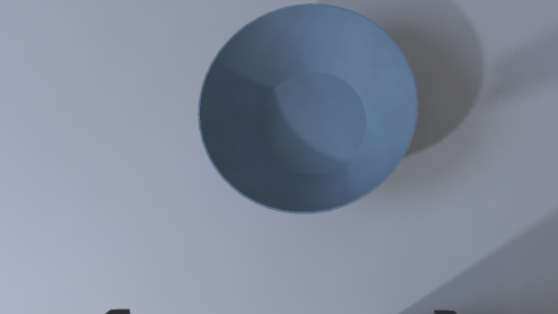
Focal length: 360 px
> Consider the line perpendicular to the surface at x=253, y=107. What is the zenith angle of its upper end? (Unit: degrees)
49 deg
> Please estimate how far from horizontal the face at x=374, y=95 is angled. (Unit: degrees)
50 deg
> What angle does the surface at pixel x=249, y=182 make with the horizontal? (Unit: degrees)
58 deg
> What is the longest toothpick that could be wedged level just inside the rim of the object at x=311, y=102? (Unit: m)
0.112m
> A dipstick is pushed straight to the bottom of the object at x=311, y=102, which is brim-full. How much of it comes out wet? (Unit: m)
0.034m
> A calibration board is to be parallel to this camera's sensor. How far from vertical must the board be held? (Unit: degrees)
73 deg
